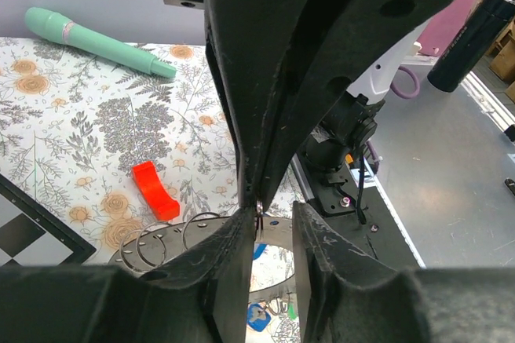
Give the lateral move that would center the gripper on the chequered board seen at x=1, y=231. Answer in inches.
Left 11 in

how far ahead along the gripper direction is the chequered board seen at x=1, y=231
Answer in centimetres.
8 cm

